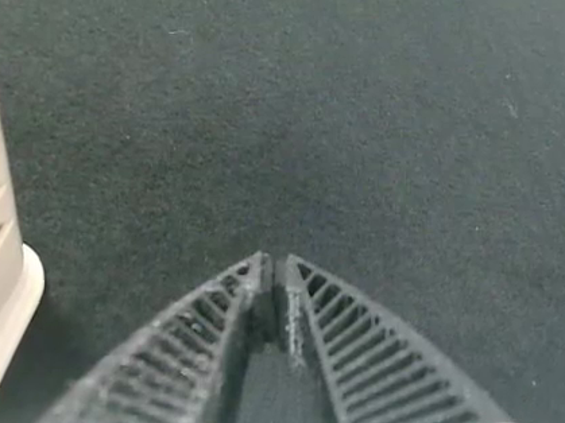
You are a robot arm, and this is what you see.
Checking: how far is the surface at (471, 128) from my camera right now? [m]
0.31m.
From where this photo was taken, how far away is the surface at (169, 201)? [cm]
25cm.
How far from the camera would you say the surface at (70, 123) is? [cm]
26cm.
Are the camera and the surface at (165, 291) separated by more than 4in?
Yes.
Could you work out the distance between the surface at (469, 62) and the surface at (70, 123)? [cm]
22cm.
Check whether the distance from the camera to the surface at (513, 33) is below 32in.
Yes.
